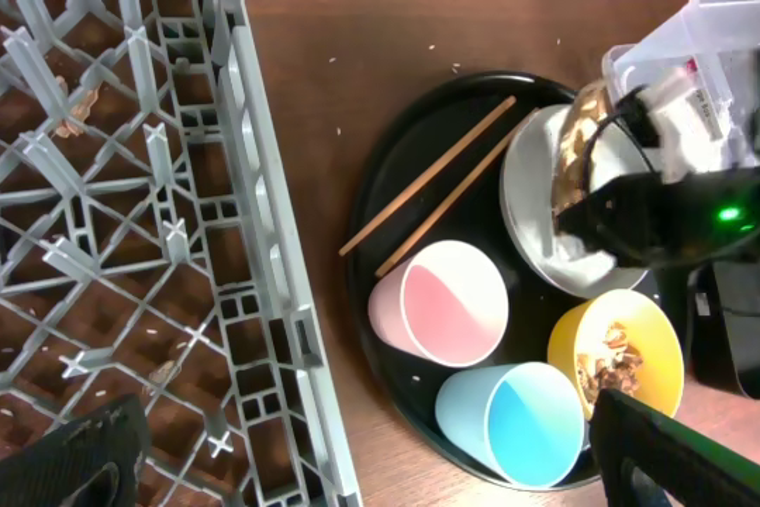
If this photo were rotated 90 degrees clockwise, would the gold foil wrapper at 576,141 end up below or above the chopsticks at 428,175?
below
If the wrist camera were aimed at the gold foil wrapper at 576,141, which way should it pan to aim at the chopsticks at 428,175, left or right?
left
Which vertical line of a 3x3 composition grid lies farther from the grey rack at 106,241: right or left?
right
